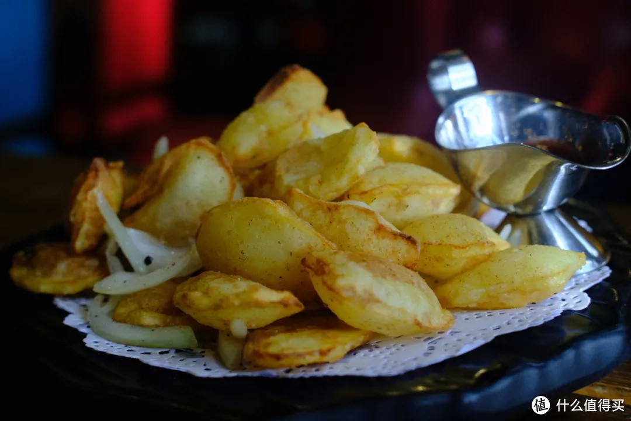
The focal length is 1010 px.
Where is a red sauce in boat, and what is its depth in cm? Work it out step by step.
Location: (558, 149)
Opposite edges: (522, 142), (586, 159)
Span in the image = sqrt((586 - 522)^2 + (159 - 142)^2) = 66 px
Physical span: about 3.1 cm
Distance = focal length * physical span / span in the image = 1010 * 3.1 / 66 = 47.4 cm
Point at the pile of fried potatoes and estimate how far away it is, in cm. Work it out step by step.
Location: (298, 237)
Opposite edges: (24, 251), (581, 255)
Span in the image = sqrt((581 - 24)^2 + (255 - 251)^2) = 557 px
Physical span: about 20.1 cm
Distance = focal length * physical span / span in the image = 1010 * 20.1 / 557 = 36.4 cm
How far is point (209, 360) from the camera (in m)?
0.333
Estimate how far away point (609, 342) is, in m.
0.340
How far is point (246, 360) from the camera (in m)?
0.323
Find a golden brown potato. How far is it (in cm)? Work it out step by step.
Location: (375, 293)
Opposite edges: (302, 263), (451, 325)
Span in the image = sqrt((451 - 302)^2 + (325 - 263)^2) = 161 px
Physical span: about 5.2 cm
Distance = focal length * physical span / span in the image = 1010 * 5.2 / 161 = 32.6 cm
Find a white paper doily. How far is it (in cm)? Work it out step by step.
Location: (368, 354)
Opposite edges: (88, 346), (588, 304)
Span in the image = sqrt((588 - 88)^2 + (346 - 304)^2) = 502 px
Physical span: about 16.8 cm
Distance = focal length * physical span / span in the image = 1010 * 16.8 / 502 = 33.8 cm
